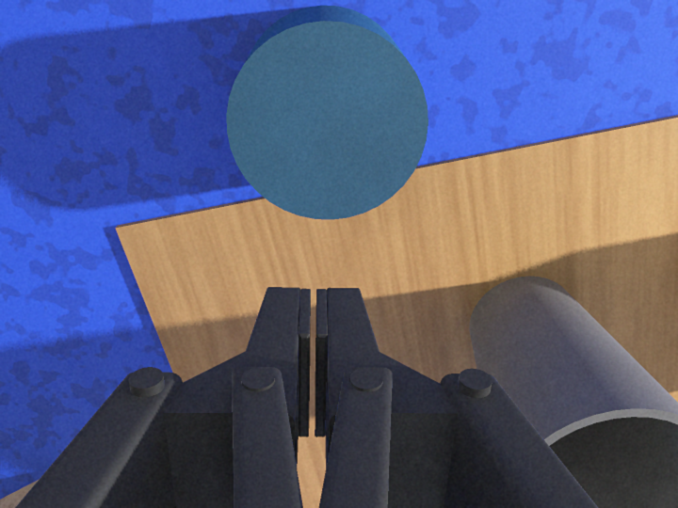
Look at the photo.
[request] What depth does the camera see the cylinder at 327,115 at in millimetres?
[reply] 187 millimetres
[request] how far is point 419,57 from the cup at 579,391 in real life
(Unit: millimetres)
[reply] 125 millimetres
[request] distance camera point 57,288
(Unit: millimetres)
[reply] 262 millimetres
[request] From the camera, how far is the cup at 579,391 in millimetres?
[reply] 186 millimetres
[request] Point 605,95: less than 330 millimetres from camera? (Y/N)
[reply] Y
